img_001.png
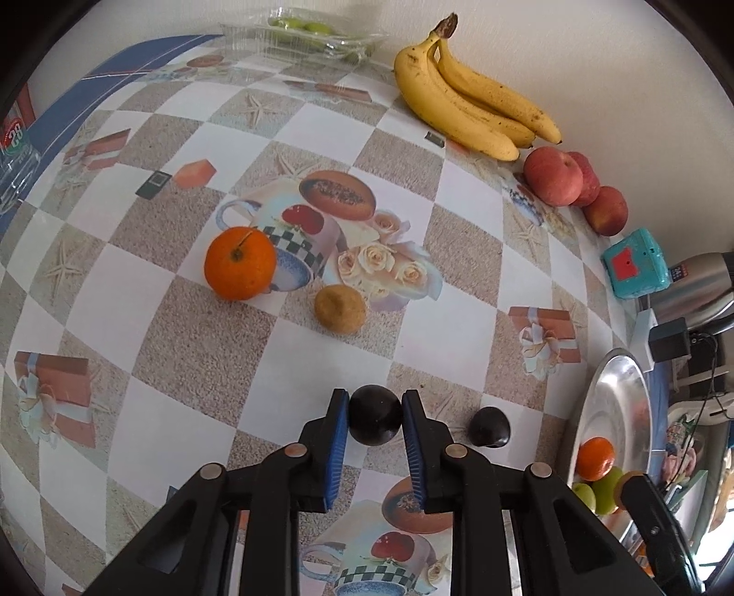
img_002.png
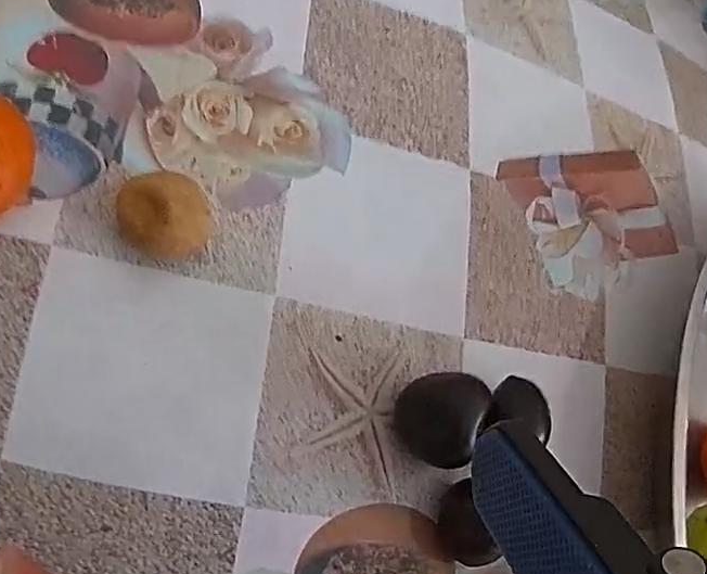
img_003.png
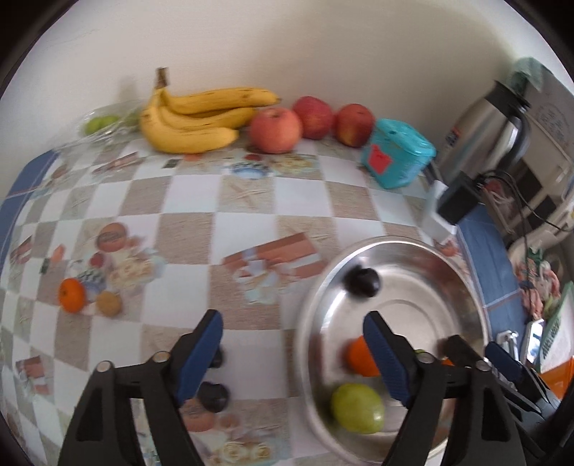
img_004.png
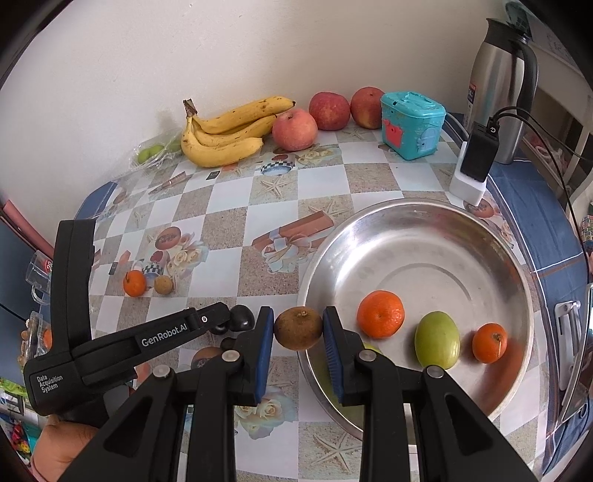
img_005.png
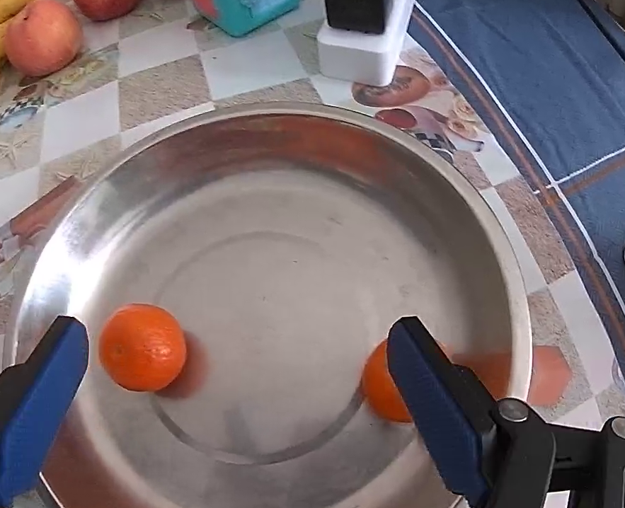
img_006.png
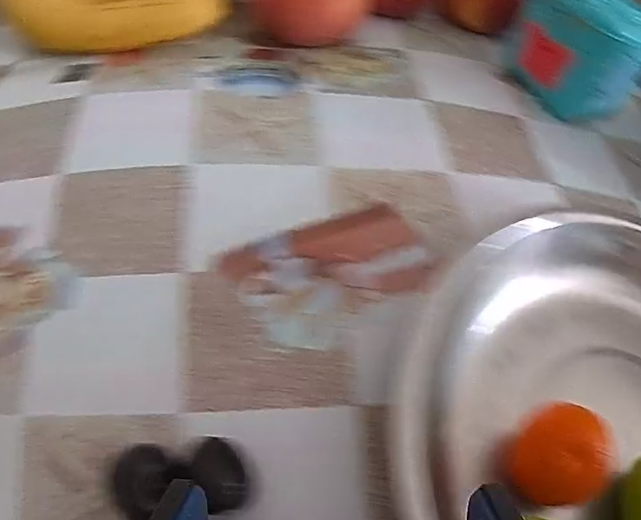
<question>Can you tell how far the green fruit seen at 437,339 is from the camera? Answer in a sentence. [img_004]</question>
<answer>I'd estimate 0.138 meters.</answer>
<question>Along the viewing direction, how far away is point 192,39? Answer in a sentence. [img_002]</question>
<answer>Its depth is about 0.207 meters.</answer>
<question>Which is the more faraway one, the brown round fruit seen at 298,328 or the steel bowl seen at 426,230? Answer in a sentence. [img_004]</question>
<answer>The farther one is the steel bowl.</answer>
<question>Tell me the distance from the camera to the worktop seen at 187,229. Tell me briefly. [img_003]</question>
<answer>Depth: 0.214 meters.</answer>
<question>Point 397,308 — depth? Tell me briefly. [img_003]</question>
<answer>Close to 0.211 meters.</answer>
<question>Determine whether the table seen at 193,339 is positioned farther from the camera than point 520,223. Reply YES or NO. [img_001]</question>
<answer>NO</answer>
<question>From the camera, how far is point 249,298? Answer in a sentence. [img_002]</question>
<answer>I'd say 0.191 meters.</answer>
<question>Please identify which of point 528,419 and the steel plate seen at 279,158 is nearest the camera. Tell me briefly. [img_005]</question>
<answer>point 528,419</answer>
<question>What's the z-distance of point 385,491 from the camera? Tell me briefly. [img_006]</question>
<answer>About 0.180 meters.</answer>
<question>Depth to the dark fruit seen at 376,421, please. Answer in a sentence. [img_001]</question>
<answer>It's 0.117 meters away.</answer>
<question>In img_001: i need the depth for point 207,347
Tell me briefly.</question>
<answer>Maybe 0.125 meters.</answer>
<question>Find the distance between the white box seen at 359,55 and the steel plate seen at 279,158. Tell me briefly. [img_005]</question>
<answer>Around 0.087 meters.</answer>
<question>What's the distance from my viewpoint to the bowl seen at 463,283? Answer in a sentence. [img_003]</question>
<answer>It's 0.204 meters away.</answer>
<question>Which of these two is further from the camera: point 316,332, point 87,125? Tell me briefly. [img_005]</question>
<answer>Point 87,125, I'd say.</answer>
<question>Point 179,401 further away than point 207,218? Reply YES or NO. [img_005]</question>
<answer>NO</answer>
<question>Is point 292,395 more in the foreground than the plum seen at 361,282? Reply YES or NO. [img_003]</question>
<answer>YES</answer>
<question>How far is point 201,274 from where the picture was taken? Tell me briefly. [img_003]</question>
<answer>Estimated at 0.195 meters.</answer>
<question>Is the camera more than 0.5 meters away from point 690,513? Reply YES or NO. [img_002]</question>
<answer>NO</answer>
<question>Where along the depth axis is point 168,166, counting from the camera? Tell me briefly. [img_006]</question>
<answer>Depth: 0.254 meters.</answer>
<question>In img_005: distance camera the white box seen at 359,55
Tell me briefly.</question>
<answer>About 0.246 meters from the camera.</answer>
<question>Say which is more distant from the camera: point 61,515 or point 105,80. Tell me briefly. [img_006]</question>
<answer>Farther: point 105,80</answer>
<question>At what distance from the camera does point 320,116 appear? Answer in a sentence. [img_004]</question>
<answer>It's about 0.331 meters away.</answer>
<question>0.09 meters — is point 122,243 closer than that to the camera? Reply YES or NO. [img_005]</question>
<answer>NO</answer>
